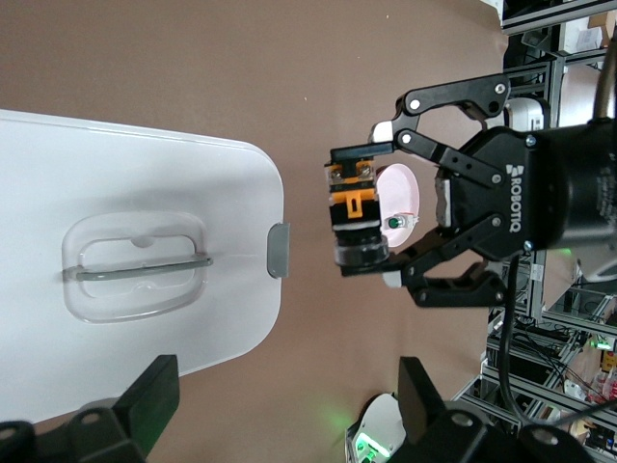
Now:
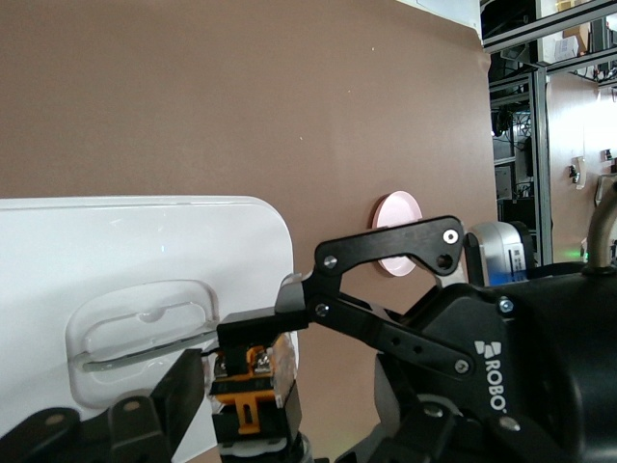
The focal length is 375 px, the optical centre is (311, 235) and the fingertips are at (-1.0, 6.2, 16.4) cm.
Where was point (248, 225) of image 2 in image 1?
[243, 169]
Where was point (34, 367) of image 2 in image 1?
[31, 272]
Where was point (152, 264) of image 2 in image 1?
[148, 193]
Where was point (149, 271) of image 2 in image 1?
[145, 199]
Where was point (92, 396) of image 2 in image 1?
[82, 307]
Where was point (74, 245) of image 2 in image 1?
[75, 164]
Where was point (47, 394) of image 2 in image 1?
[42, 299]
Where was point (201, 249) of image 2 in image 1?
[196, 186]
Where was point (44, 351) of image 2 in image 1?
[42, 259]
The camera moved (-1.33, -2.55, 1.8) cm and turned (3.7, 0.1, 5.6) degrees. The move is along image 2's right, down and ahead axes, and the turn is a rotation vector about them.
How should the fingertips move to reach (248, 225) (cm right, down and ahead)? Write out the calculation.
Same point in image 1: (243, 169)
Lens distortion: small
Corrected for the turn = (243, 169) rotated by (-3.7, -0.1, -5.6) degrees = (238, 201)
Parallax in y = 201 − 225 = -24 px
Pixels from centre = 201 − 235 = -34 px
Depth = (focal length × move down − pixels from centre × move ahead) / parallax = (375 × (-2.55) − (-34) × 1.8) / (-24) = (-956.25 − (-61.2)) / (-24) = -895.05 / (-24) = 37.3 cm
Right of the camera = (x − centre x) × depth / focal length = (248 − 311) × 37.3 / 375 = -6.3 cm
Down from the camera = (y − centre y) × depth / focal length = (225 − 235) × 37.3 / 375 = -1.0 cm
Offset = (right, down, depth) − fingertips = (-6.3, -1.0, 37.3) − (-1.0, 6.2, 16.4) = (-5.3, -7.2, 20.9) cm
Would the fingertips close on that exact spot? no
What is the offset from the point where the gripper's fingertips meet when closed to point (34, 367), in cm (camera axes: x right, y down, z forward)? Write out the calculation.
Same point in image 1: (31, 272)
Lens distortion: small
Corrected for the turn = (31, 272) rotated by (-3.7, -0.1, -5.6) degrees = (33, 324)
Parallax in y = 324 − 367 = -43 px
Pixels from centre = 324 − 235 = 89 px
Depth = (focal length × move down − pixels from centre × move ahead) / parallax = (375 × (-2.55) − 89 × 1.8) / (-43) = (-956.25 − 160.2) / (-43) = -1116.45 / (-43) = 26.0 cm
Right of the camera ≈ -19.5 cm
Down from the camera ≈ 9.3 cm
Offset = (right, down, depth) − fingertips = (-19.5, 9.3, 26.0) − (-1.0, 6.2, 16.4) = (-18.5, 3.1, 9.6) cm
Would the fingertips close on that exact spot? no
